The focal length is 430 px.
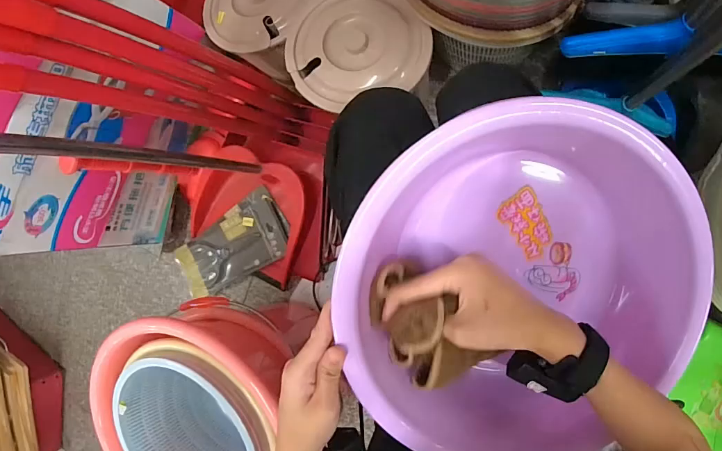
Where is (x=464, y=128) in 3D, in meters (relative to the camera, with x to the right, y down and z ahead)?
(0.070, -0.066, 0.278)

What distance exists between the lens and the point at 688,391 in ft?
1.591

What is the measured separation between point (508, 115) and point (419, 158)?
0.069 meters

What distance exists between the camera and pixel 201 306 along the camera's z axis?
1.949ft

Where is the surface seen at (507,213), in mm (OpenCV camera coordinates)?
(141, -13, 394)

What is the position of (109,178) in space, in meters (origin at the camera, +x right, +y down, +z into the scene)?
(-0.440, -0.089, 0.653)

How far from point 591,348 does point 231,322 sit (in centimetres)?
47.2

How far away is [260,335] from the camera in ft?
1.868

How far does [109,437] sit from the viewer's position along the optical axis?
490 mm

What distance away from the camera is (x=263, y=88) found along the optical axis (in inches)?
26.87

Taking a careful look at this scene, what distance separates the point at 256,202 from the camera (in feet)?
2.801

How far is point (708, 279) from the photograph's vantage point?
10.40 inches

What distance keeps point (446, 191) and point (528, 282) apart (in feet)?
0.411

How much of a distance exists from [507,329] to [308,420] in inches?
6.66

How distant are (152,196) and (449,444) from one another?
0.777 metres

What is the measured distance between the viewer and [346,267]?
1.013ft

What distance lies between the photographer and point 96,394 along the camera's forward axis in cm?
49.8
